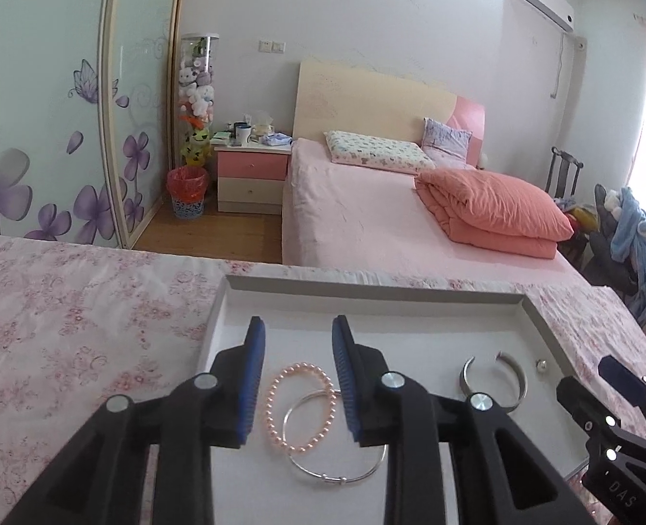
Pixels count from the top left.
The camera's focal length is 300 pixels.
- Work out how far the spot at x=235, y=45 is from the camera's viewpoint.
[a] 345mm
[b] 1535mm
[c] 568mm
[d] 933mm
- b
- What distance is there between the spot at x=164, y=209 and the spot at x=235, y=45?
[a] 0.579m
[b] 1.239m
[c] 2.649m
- b
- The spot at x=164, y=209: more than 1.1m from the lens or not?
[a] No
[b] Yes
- b
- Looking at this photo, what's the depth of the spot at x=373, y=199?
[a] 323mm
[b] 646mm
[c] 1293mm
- c
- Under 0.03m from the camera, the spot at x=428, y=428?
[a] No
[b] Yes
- a
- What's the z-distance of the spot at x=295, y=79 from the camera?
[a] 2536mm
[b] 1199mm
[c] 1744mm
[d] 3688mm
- c
